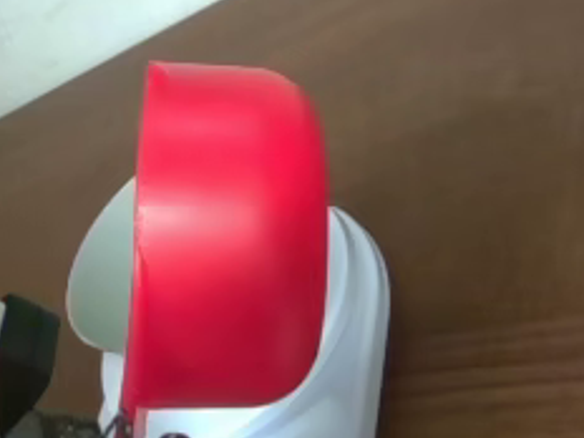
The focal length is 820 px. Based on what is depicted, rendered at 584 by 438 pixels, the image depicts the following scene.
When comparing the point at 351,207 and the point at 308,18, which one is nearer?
the point at 351,207

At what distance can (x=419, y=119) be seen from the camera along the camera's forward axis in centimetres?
46.0

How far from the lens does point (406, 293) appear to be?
38.9 cm

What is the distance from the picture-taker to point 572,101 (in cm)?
40.7

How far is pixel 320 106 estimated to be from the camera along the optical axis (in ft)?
1.71

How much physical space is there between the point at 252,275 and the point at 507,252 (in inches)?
11.44

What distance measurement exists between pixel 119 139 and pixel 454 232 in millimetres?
342

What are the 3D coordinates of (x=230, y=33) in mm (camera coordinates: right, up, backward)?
(-50, 149, -656)

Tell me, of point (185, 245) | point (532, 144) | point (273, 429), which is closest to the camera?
point (185, 245)

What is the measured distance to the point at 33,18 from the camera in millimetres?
747

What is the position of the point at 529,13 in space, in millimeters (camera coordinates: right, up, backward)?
(125, 111, -463)

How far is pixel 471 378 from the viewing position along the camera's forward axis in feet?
1.13

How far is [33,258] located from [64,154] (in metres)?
0.12

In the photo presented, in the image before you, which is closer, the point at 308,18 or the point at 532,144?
the point at 532,144

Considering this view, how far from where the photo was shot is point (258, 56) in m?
0.61

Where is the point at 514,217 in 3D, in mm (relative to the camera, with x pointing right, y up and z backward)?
(96, 1, -383)

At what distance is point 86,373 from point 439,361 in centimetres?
22.5

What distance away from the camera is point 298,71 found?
1.843 ft

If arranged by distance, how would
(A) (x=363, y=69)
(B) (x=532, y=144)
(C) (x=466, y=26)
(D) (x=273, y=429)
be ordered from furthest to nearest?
(A) (x=363, y=69)
(C) (x=466, y=26)
(B) (x=532, y=144)
(D) (x=273, y=429)

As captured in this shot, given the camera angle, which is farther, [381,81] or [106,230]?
[381,81]

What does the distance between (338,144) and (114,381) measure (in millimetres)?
188

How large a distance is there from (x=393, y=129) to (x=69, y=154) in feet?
1.09

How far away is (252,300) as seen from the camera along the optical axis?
0.10 metres
